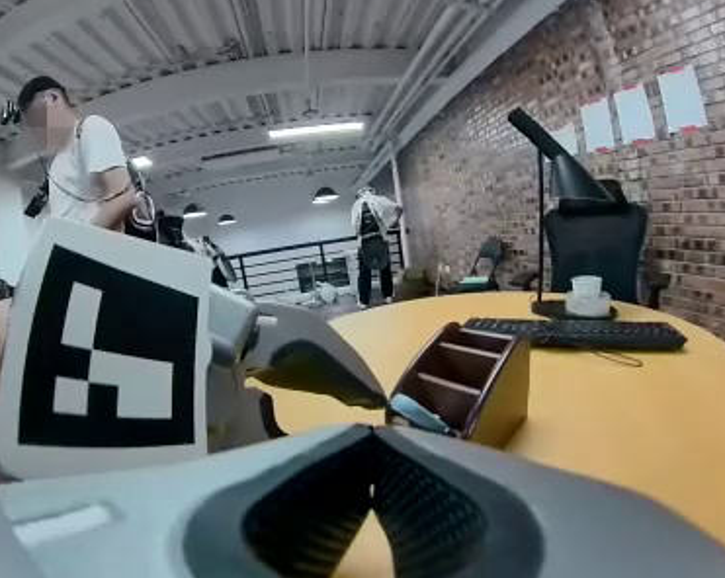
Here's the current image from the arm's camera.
Question: How much farther off is the surface at x=440, y=274 than the surface at x=550, y=313, in feet?
Answer: 11.3

Question: How much farther off is the surface at x=360, y=38 than the surface at x=509, y=94, in feet?
Answer: 1.4

Question: How much farther off is the surface at x=387, y=61 than the surface at x=428, y=6, in feet?
Answer: 2.3

Question: what is distance of the surface at x=247, y=215 to the camera
(Unit: feet)
Answer: 15.2

